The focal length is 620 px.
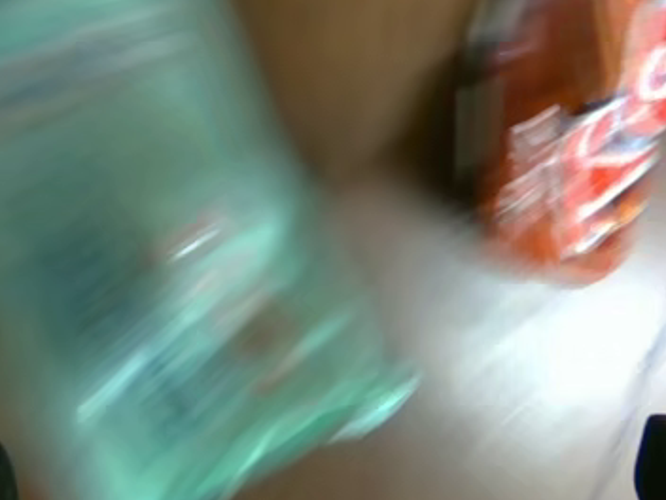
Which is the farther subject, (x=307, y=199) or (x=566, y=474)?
(x=566, y=474)

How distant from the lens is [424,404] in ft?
0.58

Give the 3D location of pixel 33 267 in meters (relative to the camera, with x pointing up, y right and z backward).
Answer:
(-0.005, -0.076, -0.152)

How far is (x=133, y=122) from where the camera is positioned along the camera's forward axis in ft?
0.48

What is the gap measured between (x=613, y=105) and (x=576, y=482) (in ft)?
0.38

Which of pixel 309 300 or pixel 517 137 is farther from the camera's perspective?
pixel 309 300

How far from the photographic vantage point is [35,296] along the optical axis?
153 mm

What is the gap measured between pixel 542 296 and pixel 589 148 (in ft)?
0.17

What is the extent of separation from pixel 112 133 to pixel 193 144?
0.02 m

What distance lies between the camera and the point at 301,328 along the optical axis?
0.17m

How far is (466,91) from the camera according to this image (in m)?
0.15

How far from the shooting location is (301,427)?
171mm

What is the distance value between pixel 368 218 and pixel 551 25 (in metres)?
0.06

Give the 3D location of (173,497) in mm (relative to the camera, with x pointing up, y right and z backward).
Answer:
(-70, -45, -171)

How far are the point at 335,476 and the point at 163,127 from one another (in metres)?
0.11

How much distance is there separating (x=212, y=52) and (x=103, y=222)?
50mm

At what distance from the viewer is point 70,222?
15.0 centimetres

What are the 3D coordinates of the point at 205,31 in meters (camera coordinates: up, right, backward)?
(0.052, -0.030, -0.145)

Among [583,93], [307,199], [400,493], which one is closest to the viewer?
[583,93]

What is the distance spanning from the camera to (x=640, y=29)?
132 millimetres

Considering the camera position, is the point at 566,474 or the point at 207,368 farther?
the point at 566,474

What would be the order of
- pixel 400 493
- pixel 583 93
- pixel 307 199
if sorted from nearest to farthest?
pixel 583 93 → pixel 307 199 → pixel 400 493

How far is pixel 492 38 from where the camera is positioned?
0.487 ft
